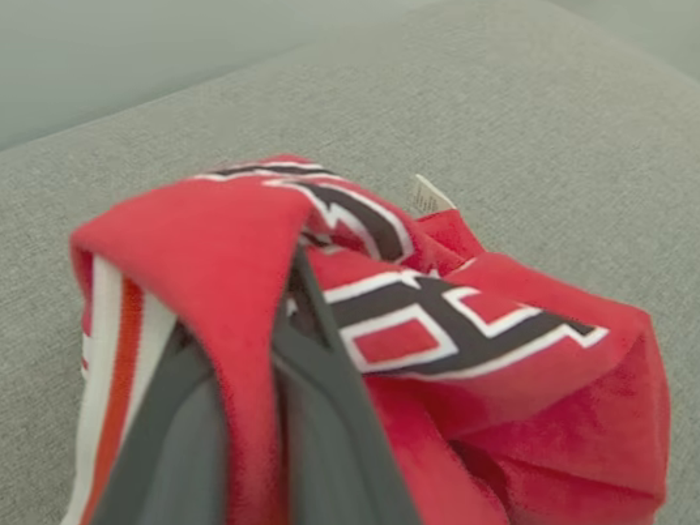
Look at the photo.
Which object has the greater depth, the point at column 686, row 140 or the point at column 220, row 114?
Answer:
The point at column 686, row 140.
Distance of the point at column 607, row 187 from the lens, in mm?
Answer:
433mm.
What's the camera depth reading for the point at column 247, row 88, in mm?
Answer:
432mm.
Looking at this photo, what's the depth of the point at column 28, row 485, in mm?
Answer:
217mm.
depth from camera for the point at column 153, row 114
Report lengths in mm.
Answer:
394mm.
Please report the distance between the lens and the point at column 43, row 395. Report lengths in mm.
Answer:
240mm.
Distance of the point at column 607, row 187 relative to the point at column 153, row 114, in mm?
Answer:
293mm.
